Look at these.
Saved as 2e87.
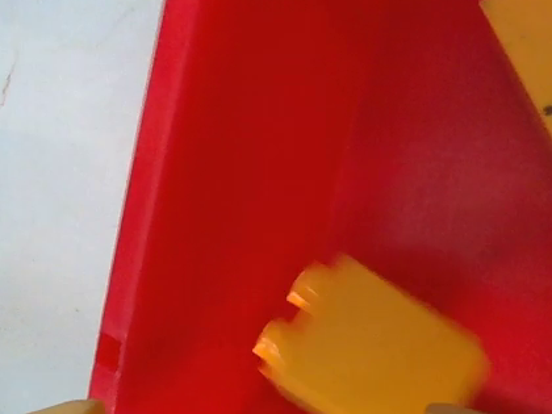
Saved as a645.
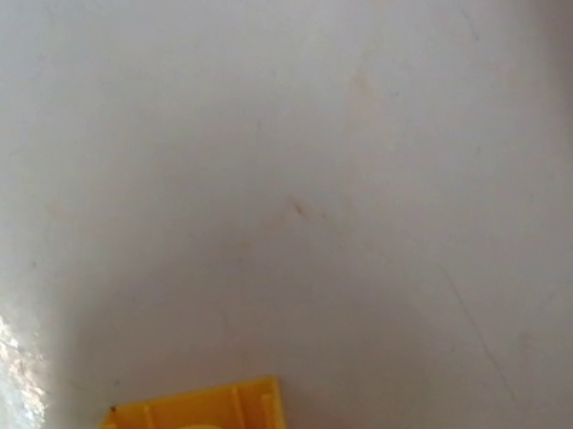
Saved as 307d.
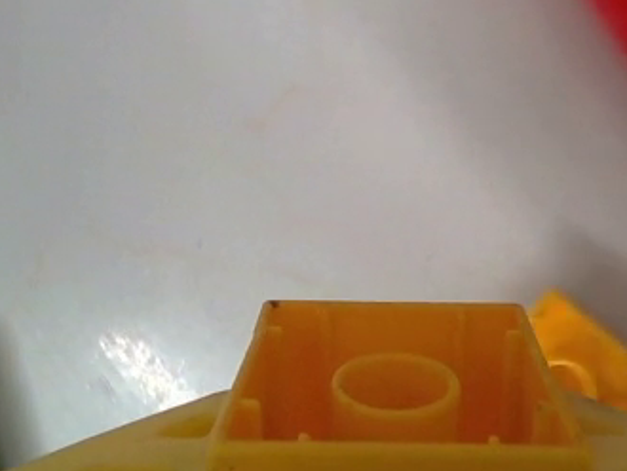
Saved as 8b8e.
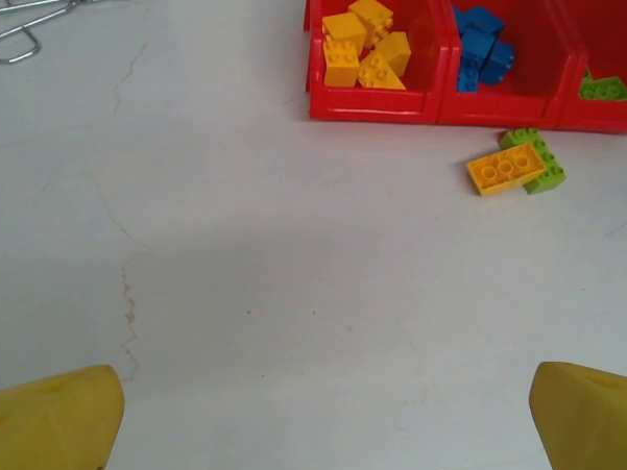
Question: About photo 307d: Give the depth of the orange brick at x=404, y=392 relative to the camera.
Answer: 8.4 cm

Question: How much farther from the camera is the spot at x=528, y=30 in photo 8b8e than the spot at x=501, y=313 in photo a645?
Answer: 31.9 cm

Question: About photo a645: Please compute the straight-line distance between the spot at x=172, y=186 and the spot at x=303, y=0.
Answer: 3.6 cm

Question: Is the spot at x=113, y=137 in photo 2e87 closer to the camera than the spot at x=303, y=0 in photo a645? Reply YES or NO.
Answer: NO

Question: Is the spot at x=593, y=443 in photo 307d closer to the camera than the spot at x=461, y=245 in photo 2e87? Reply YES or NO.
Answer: YES

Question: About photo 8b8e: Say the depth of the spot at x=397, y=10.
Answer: 44.7 cm

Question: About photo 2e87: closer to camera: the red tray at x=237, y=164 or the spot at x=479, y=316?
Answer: The red tray at x=237, y=164

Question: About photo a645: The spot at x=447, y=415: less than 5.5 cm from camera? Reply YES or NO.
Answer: NO

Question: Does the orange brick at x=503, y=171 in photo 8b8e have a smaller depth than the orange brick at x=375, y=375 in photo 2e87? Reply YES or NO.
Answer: NO

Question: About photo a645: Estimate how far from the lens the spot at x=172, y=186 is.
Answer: 9.3 cm

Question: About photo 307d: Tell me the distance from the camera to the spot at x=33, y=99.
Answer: 19.4 cm

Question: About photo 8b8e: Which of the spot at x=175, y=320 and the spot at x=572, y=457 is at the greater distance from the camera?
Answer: The spot at x=175, y=320

